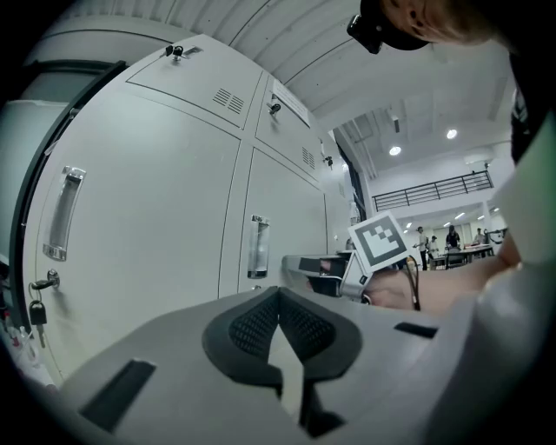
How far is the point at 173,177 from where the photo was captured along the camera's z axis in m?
0.144

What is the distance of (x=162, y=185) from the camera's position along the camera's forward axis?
0.135 m

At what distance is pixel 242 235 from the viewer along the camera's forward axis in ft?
0.680

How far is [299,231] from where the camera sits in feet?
1.008

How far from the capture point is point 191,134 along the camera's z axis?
6.45 inches

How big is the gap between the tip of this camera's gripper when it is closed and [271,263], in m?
0.130

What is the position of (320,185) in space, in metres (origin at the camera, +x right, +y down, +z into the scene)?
(0.149, -0.129, 0.430)

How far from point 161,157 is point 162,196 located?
0.188 feet

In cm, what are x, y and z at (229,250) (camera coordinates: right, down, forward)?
(-7.0, 4.2, 18.8)

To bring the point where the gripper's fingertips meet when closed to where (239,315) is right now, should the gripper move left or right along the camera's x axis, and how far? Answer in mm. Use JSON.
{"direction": "left", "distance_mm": 29}

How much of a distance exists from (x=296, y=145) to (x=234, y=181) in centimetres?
27.0

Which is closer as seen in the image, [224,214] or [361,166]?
[224,214]

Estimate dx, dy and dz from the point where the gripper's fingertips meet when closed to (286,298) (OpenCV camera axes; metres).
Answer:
(-0.001, 0.006, -0.016)

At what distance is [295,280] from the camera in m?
0.275

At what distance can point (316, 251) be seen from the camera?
34.9 cm

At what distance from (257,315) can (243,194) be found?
0.187m

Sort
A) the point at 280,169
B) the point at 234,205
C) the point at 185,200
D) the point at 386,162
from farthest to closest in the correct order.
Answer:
the point at 386,162 → the point at 280,169 → the point at 234,205 → the point at 185,200

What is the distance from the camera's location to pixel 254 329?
2.81 inches

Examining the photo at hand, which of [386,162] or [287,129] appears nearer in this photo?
[287,129]

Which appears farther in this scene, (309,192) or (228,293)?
(309,192)

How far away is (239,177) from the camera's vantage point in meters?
0.217

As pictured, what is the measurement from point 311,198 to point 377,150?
21.353ft

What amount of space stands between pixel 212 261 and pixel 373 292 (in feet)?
0.735

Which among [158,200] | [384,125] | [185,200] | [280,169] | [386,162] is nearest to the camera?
[158,200]

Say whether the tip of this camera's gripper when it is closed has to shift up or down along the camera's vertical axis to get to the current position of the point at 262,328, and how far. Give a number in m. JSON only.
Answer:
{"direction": "down", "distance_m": 0.024}

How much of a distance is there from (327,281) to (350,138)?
5.720m

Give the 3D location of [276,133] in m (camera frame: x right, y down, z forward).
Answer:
(0.000, -0.241, 0.312)
